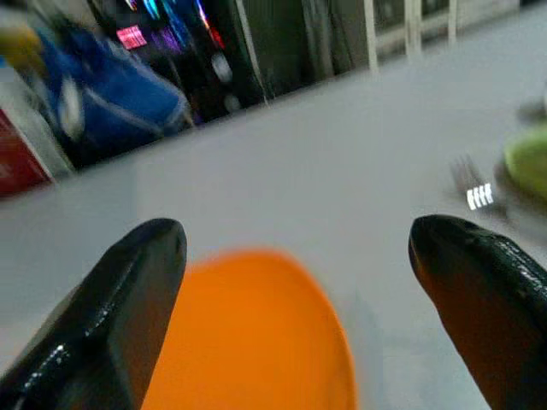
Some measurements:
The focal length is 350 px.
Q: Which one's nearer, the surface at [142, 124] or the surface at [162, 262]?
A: the surface at [162, 262]
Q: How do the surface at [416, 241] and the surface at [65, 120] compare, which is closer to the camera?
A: the surface at [416, 241]
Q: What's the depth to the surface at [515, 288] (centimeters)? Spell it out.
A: six centimetres
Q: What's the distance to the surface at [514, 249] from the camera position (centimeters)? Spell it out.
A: seven centimetres
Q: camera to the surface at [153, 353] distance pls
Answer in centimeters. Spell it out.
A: eight centimetres
